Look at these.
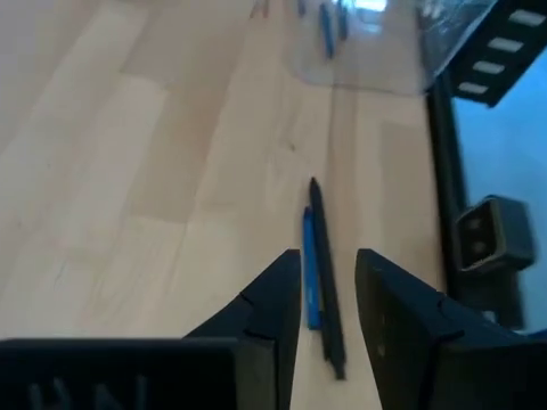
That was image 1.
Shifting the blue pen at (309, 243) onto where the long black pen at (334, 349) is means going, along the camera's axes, 0.6 inches to the right, 2.5 inches down and 1.4 inches back.
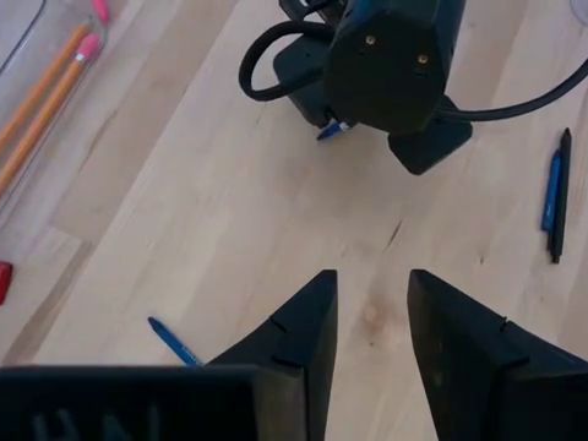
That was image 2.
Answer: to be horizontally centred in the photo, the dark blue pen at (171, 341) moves right.
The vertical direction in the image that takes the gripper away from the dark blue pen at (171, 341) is up.
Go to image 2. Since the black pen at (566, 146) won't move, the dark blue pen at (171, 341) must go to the right in the image to meet it.
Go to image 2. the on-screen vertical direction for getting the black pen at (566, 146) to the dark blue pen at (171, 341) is down
